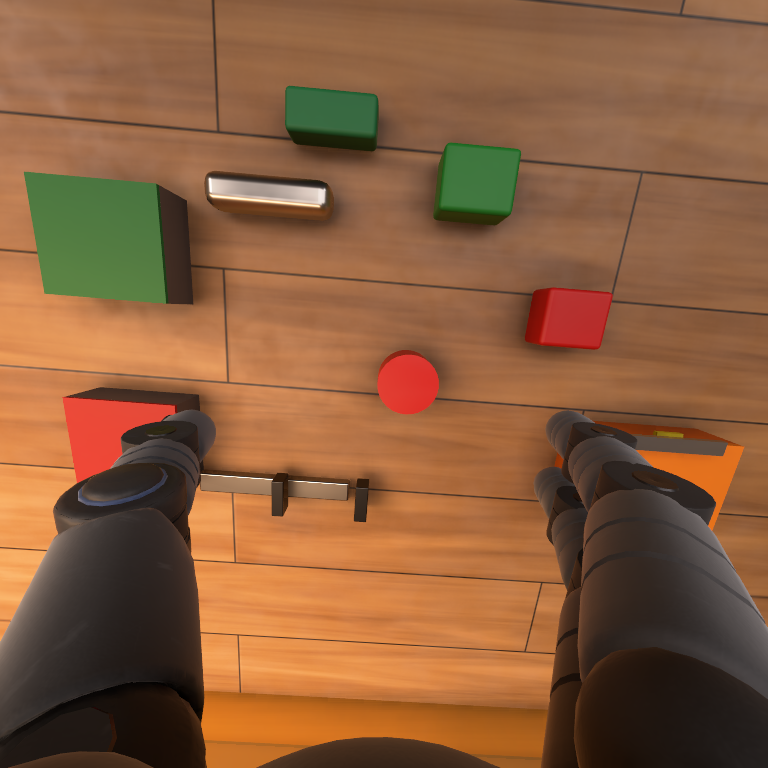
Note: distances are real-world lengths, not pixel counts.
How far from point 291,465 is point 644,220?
16.39 inches

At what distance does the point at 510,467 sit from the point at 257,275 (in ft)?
1.068

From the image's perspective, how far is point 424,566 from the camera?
36.5 centimetres

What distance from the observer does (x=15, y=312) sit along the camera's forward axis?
0.295m

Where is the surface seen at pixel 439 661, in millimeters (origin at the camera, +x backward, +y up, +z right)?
(-400, -363, 73)

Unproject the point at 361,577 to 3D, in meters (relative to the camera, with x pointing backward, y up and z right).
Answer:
(-0.368, -0.233, -0.027)

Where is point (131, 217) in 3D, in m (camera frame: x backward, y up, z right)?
(-0.241, 0.131, -0.199)

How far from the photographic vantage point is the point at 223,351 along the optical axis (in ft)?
0.998

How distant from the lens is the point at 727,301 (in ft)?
0.965

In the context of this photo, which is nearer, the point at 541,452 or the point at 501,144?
the point at 501,144

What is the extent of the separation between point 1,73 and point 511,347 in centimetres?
49.4

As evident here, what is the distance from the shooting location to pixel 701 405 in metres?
0.319

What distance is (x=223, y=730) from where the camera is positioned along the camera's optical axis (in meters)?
0.374

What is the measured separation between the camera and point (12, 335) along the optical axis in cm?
30.0

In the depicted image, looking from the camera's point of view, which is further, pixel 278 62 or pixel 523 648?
pixel 523 648

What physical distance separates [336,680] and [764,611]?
1.806 ft

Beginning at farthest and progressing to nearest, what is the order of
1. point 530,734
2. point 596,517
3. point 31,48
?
point 530,734
point 31,48
point 596,517

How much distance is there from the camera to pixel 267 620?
38.3 centimetres

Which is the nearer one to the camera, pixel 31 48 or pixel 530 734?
pixel 31 48

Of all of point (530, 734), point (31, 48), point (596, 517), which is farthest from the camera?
point (530, 734)

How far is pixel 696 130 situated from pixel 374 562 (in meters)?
0.521

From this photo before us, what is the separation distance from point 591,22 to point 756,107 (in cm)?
15.9

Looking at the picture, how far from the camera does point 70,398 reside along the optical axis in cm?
27.6
